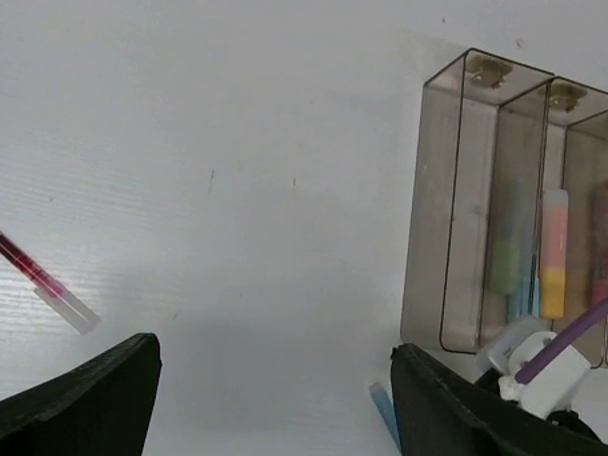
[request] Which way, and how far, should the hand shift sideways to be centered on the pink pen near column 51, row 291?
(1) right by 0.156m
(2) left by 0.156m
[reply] 2
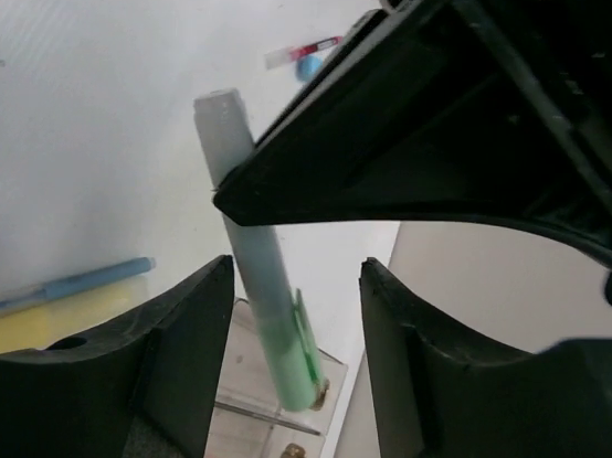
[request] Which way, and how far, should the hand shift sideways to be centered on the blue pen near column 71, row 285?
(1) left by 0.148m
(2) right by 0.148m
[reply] 1
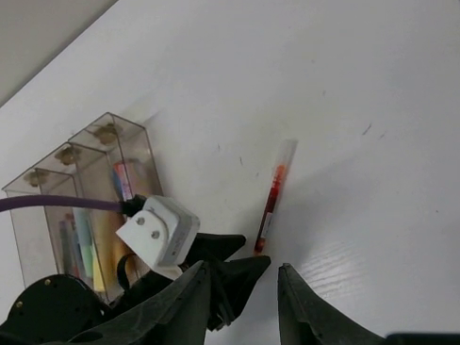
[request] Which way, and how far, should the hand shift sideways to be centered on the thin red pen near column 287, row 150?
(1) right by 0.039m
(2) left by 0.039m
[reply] 1
